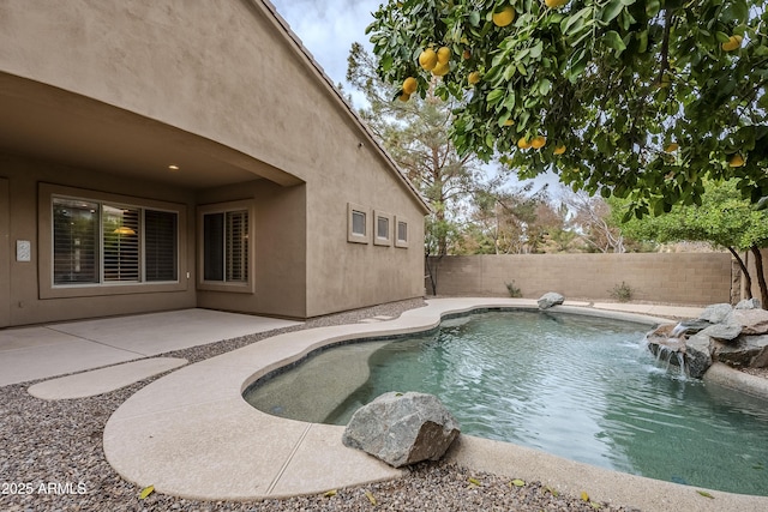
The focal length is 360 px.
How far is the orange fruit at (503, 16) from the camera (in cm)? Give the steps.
Edge pixels: (493, 23), (514, 9)
Actual span ≈ 11.3 cm
Span in pixels = √((514 - 493)² + (23 - 9)²) = 25 px
Distance = focal length · actual span / span in pixels = 360 · 11.3 / 25 = 162.7 cm
